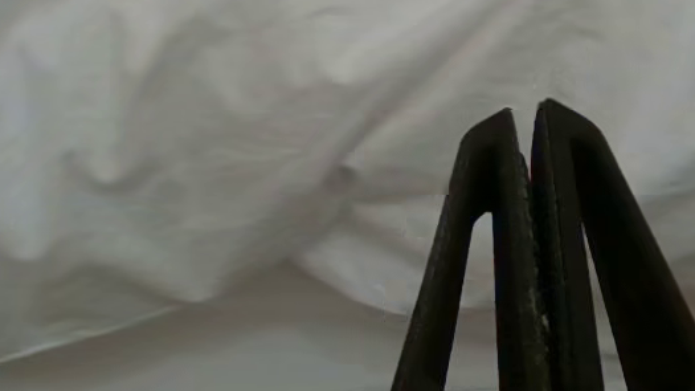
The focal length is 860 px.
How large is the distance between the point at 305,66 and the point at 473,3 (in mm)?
75

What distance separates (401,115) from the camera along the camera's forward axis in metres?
0.359

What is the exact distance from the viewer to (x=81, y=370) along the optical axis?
50.1 centimetres

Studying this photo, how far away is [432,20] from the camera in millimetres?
355

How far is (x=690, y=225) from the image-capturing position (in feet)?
1.114

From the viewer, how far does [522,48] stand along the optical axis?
0.345 meters

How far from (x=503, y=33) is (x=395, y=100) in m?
0.052

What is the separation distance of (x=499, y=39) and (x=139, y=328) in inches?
9.76

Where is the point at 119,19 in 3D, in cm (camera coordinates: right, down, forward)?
(-9.7, -7.7, 38.8)

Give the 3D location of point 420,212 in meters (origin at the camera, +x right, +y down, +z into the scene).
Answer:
(0.032, 0.007, 0.369)

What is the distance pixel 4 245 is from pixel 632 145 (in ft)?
0.916

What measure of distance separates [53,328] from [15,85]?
12.1 centimetres

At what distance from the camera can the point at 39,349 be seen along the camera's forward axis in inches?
17.79

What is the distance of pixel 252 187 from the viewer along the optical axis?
0.384 metres

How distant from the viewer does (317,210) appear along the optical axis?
380 millimetres

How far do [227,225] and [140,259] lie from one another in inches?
1.83

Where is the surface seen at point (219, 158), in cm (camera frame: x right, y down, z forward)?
(-5.4, -1.6, 38.4)

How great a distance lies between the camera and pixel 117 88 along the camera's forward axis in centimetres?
38.8
